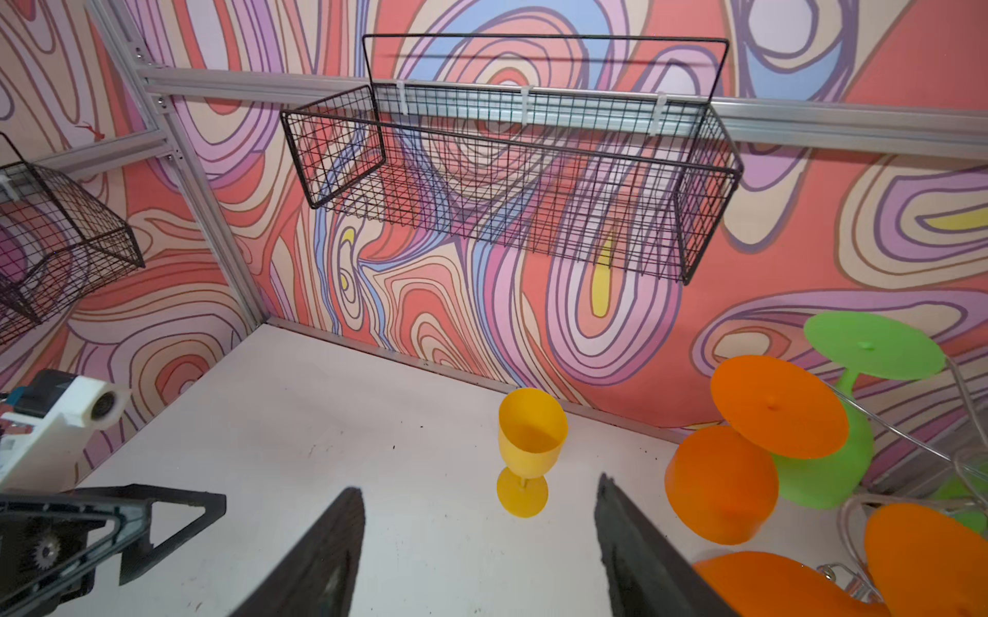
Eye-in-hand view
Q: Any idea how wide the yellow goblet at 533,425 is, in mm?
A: Approx. 67 millimeters
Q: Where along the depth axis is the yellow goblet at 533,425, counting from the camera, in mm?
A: Approx. 448 millimeters
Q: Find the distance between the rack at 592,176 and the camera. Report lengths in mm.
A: Approx. 435 millimeters
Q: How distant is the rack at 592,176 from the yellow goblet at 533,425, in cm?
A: Approx. 30.7 centimeters
